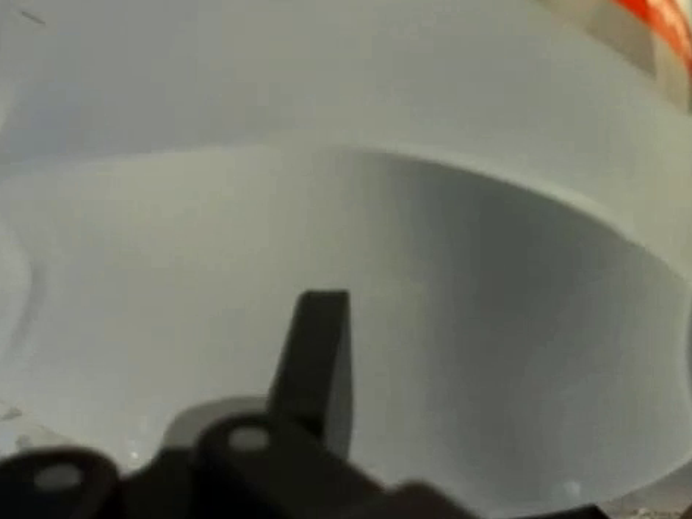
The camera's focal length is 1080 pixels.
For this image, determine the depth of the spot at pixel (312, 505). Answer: 104mm
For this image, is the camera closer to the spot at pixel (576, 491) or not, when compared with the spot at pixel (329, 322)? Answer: No
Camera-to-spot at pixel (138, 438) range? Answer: 212mm
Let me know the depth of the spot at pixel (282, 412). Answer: 125mm
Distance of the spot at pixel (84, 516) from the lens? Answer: 105mm
